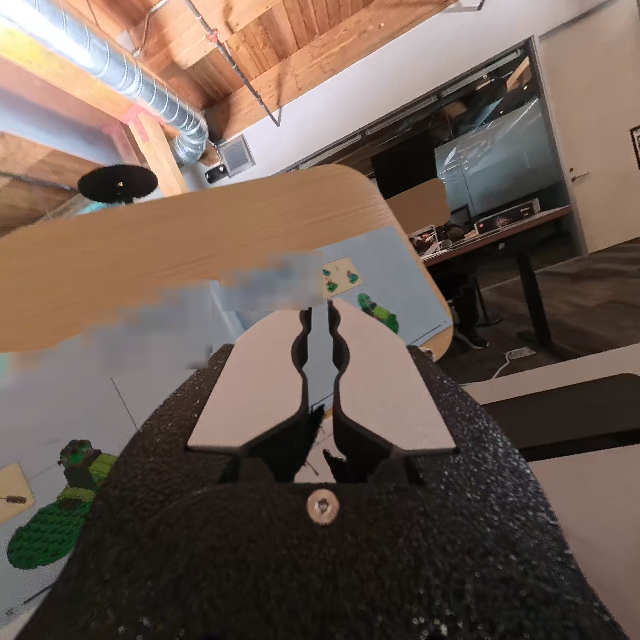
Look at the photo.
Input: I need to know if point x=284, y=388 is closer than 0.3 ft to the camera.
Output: Yep
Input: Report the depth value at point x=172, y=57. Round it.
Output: 7 ft
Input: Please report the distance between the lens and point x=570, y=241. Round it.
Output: 11 ft
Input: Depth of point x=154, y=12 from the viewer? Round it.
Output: 7 ft
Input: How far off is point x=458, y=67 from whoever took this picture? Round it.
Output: 10 ft
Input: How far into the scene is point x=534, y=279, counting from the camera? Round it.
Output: 5 ft
